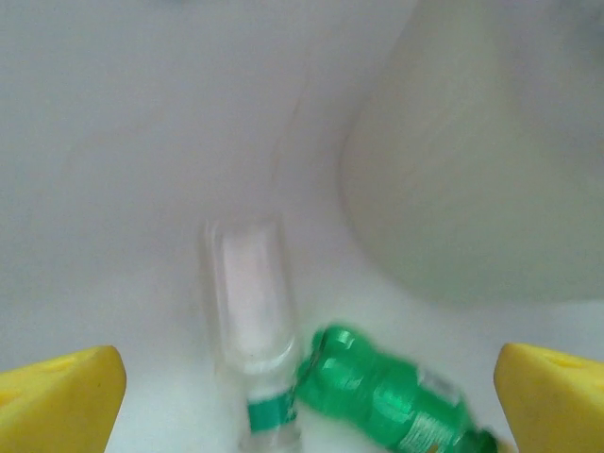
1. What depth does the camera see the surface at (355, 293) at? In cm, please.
The distance between the lens and the surface at (355, 293) is 30.9 centimetres.
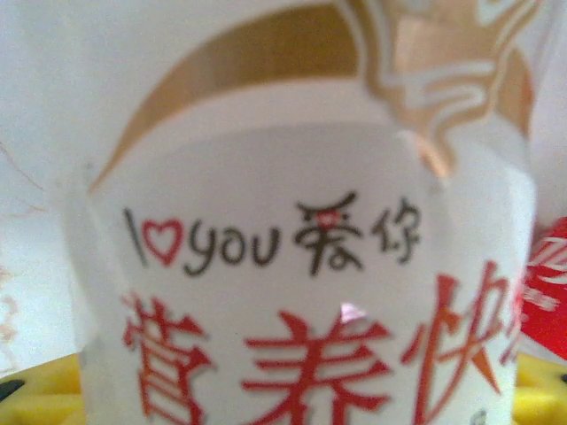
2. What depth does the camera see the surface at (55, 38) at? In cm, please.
The distance between the lens and the surface at (55, 38) is 12.2 centimetres.
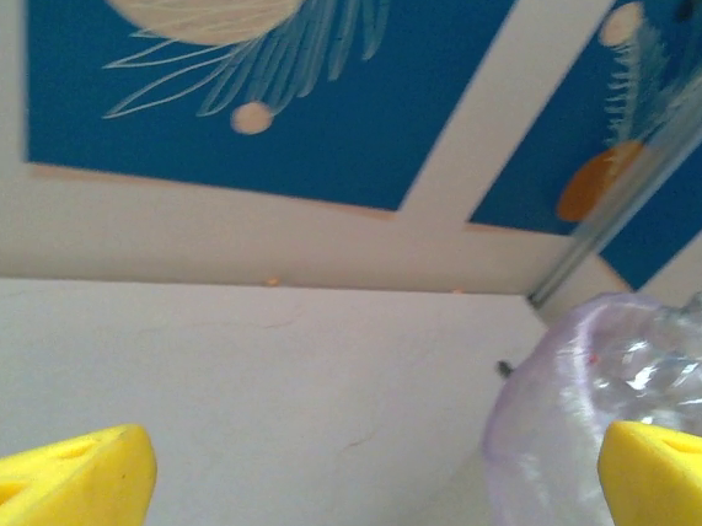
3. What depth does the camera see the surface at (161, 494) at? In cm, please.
The distance between the lens and the surface at (161, 494) is 40.3 centimetres.
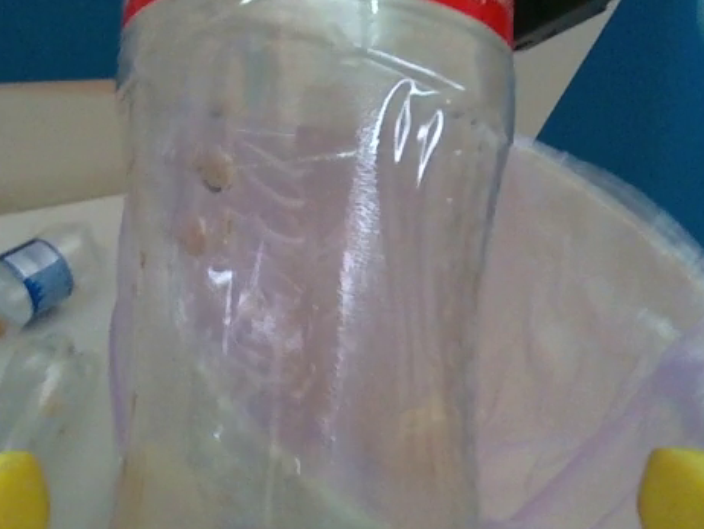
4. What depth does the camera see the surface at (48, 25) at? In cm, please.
The distance between the lens and the surface at (48, 25) is 50.5 centimetres.
